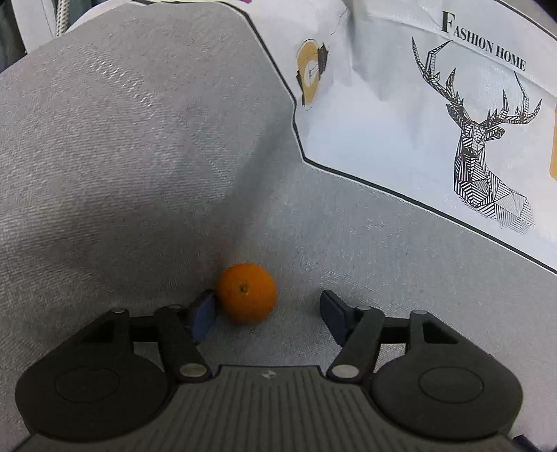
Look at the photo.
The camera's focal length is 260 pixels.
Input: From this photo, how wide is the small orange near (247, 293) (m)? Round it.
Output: 0.04 m
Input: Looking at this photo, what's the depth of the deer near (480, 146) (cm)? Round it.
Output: 21 cm
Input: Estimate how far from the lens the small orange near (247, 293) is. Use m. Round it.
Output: 0.15 m
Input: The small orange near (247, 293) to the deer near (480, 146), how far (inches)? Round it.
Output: 11 in
